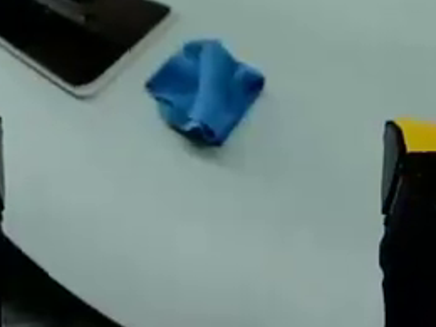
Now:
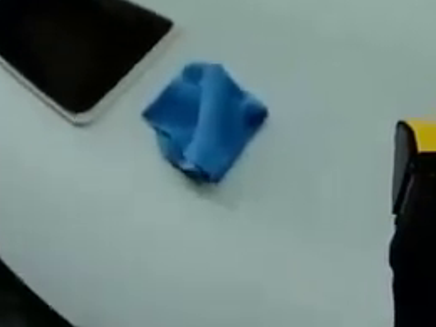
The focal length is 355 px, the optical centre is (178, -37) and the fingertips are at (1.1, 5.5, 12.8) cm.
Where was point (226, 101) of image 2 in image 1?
[225, 71]
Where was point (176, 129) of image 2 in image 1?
[178, 97]
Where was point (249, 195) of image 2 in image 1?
[249, 158]
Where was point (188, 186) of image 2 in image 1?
[190, 150]
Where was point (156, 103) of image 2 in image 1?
[158, 74]
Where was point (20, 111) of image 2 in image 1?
[24, 88]
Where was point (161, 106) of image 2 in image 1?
[163, 77]
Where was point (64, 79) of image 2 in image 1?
[66, 57]
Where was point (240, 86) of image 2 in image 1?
[237, 59]
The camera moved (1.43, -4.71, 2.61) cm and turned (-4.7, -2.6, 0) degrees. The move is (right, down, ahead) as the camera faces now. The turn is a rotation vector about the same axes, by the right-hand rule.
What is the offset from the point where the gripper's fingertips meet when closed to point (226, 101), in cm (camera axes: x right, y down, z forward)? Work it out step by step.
In image 1: (225, 71)
Lens distortion: too large to triangulate
Depth ≈ 28.1 cm
Right of the camera ≈ 4.1 cm
Down from the camera ≈ 11.7 cm
Offset = (right, down, depth) - fingertips = (4.1, 11.7, 28.1) - (1.1, 5.5, 12.8) = (3.0, 6.2, 15.3) cm
Would the fingertips close on that exact spot? no
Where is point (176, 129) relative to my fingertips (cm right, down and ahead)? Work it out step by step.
In image 1: (178, 97)
Lens distortion: too large to triangulate
Depth ≈ 27.3 cm
Right of the camera ≈ -0.1 cm
Down from the camera ≈ 13.9 cm
Offset = (right, down, depth) - fingertips = (-0.1, 13.9, 27.3) - (1.1, 5.5, 12.8) = (-1.2, 8.4, 14.5) cm
Would the fingertips close on that exact spot? no
